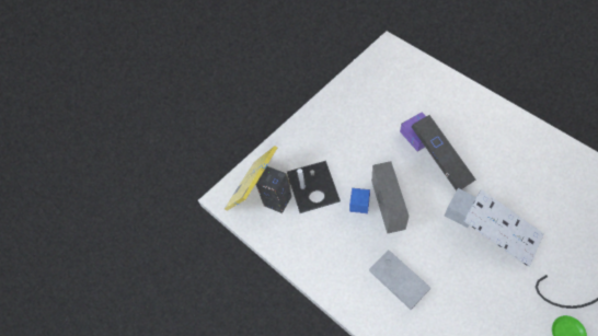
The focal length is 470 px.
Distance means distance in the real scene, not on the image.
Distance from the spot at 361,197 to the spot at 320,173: 114 millimeters
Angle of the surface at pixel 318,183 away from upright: 89°
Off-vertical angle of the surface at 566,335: 90°
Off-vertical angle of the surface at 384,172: 90°
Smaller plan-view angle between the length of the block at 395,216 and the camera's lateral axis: 80°
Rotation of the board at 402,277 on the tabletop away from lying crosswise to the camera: 48°
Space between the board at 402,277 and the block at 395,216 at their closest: 38 millimeters
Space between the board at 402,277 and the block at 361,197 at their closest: 88 millimeters
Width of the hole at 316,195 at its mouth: 31 millimeters
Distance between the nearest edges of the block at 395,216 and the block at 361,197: 13 millimeters
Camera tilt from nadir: 32°
